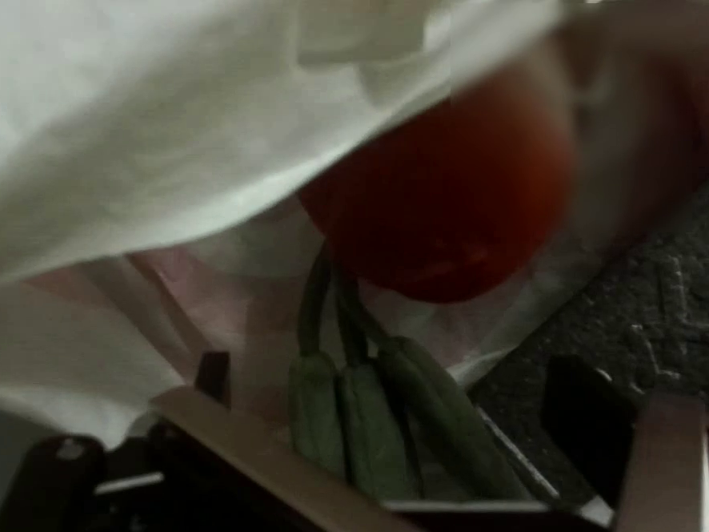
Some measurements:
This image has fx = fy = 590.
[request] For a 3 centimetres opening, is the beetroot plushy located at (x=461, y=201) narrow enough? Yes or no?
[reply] no
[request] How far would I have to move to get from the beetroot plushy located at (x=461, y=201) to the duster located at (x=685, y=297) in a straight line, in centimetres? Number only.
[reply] 9.1
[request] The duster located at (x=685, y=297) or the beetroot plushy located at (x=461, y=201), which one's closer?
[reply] beetroot plushy
